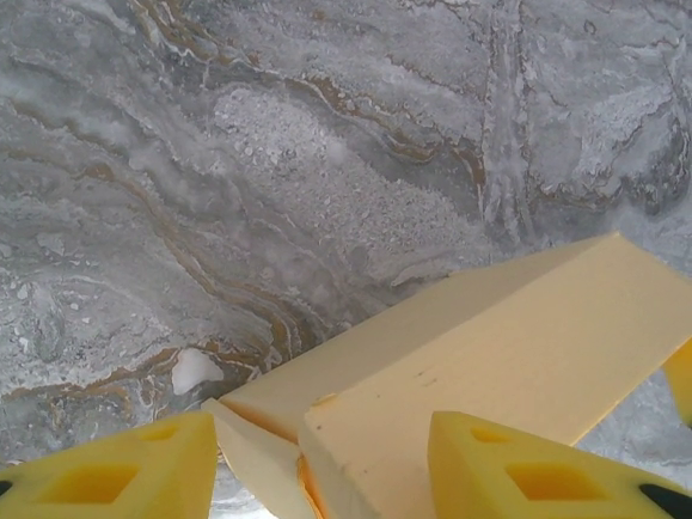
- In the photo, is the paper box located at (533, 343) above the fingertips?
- yes
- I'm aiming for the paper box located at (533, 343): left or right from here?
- right
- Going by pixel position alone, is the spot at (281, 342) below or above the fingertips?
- above
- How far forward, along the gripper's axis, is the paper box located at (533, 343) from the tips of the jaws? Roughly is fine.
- 4cm
